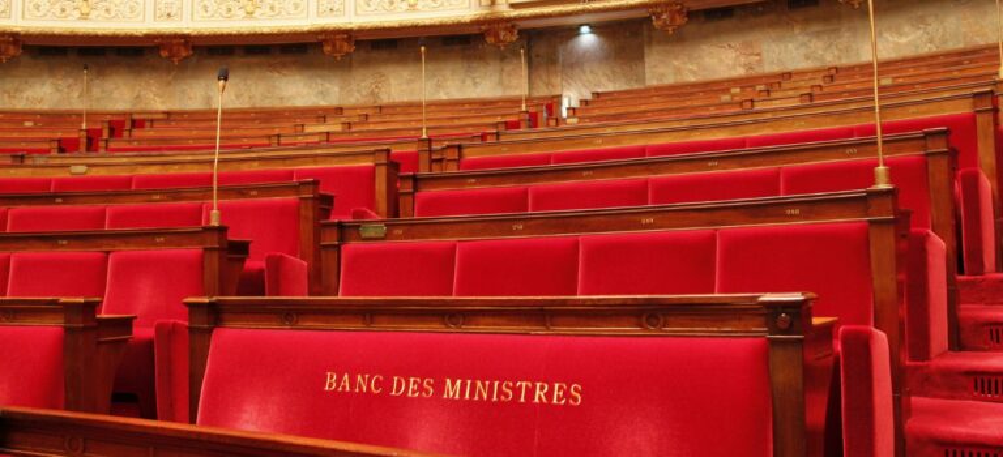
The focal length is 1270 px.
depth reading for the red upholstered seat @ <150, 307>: 488 cm.
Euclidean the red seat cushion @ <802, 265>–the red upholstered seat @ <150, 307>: 246 cm.
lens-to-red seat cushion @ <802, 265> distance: 405 cm.
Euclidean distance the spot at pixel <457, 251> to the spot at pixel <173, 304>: 117 cm.
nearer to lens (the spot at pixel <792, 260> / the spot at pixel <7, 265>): The spot at pixel <792, 260>.
